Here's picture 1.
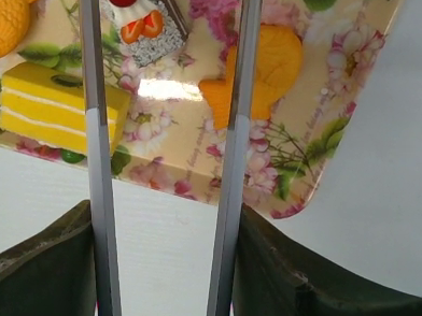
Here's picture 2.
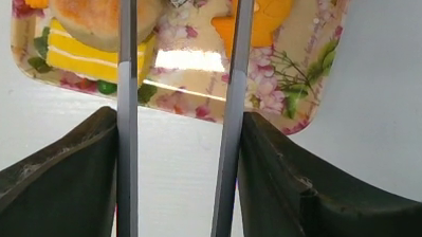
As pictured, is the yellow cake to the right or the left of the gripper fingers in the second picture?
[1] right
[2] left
2
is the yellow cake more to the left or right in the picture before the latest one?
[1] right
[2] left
2
